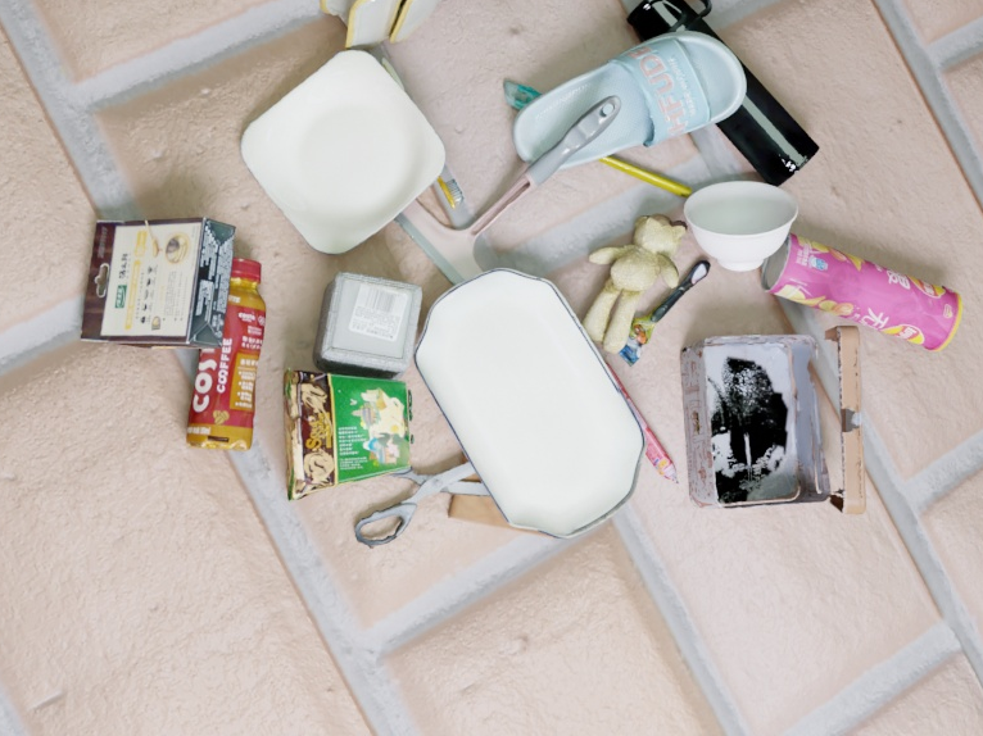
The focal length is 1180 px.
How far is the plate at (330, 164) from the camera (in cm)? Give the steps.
Edges: (278, 208), (412, 100)
True size ≈ 16.6 cm
Apparent size = √((412 − 278)² + (208 − 100)²) = 172 px
Distance = focal length × true size ÷ apparent size = 1180 × 16.6 ÷ 172 = 113.9 cm
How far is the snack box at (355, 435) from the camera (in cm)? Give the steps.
Edges: (297, 370), (297, 499)
True size ≈ 11.8 cm
Apparent size = 499 − 370 = 129 px
Distance = focal length × true size ÷ apparent size = 1180 × 11.8 ÷ 129 = 107.9 cm
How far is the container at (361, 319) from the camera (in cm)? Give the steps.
Edges: (376, 277), (359, 375)
True size ≈ 9.3 cm
Apparent size = √((376 − 359)² + (375 − 277)²) = 99 px
Distance = focal length × true size ÷ apparent size = 1180 × 9.3 ÷ 99 = 110.8 cm
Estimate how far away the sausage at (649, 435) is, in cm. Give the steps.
Edges: (603, 362), (677, 481)
True size ≈ 14.4 cm
Apparent size = √((677 − 603)² + (481 − 362)²) = 140 px
Distance = focal length × true size ÷ apparent size = 1180 × 14.4 ÷ 140 = 121.4 cm
